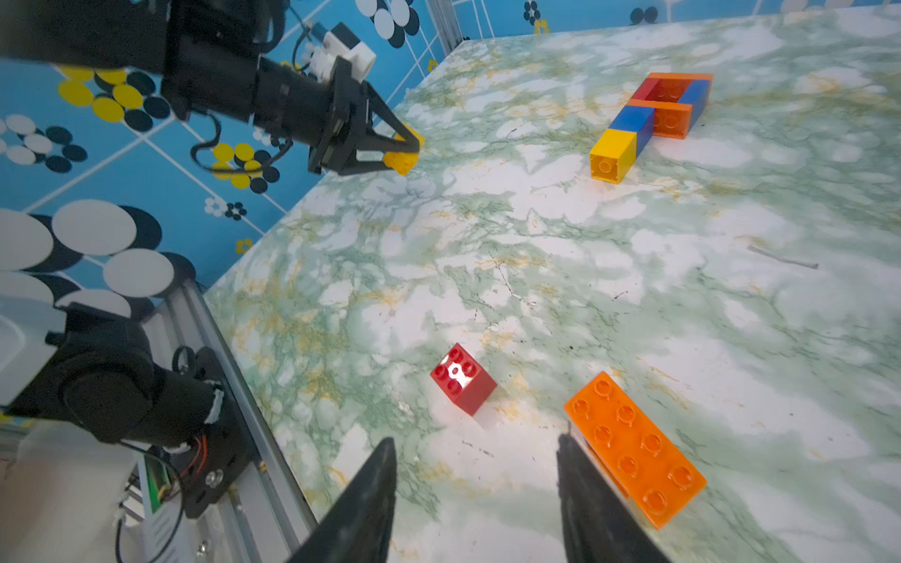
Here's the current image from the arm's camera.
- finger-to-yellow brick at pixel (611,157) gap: 30.6 centimetres
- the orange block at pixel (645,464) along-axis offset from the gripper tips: 3.9 centimetres
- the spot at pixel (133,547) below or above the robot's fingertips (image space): below
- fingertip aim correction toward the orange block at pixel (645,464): 8.3 centimetres right; 6.0 centimetres down
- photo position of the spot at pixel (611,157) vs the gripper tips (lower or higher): higher
